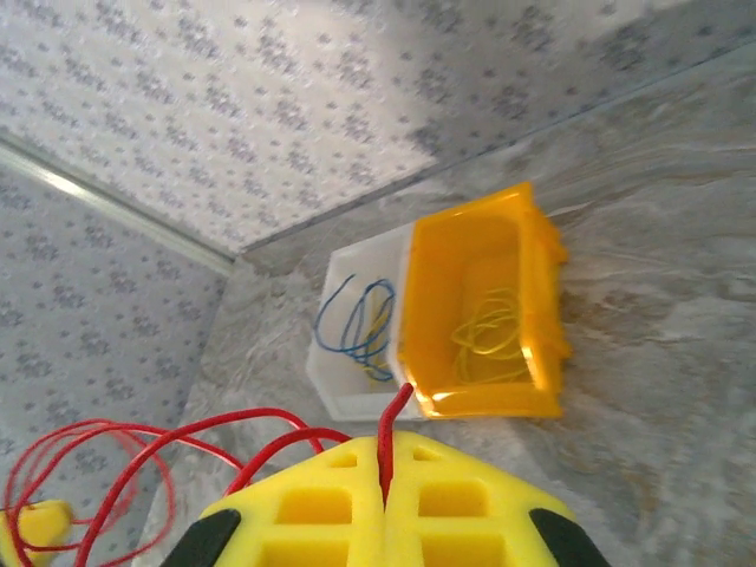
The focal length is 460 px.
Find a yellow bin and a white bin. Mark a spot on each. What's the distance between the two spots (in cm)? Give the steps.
Yellow bin: pixel (484, 347), depth ~ 40.5 cm
White bin: pixel (352, 396), depth ~ 45.6 cm
Offset across the image ~ 13.1 cm
Depth offset = 45.6 - 40.5 = 5.1 cm
Distance = sqrt(offset across the image**2 + depth offset**2) = sqrt(13.1**2 + 5.1**2) = 14.1 cm
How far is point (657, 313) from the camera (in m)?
0.340
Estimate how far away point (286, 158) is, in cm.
65.2
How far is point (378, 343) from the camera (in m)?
0.513
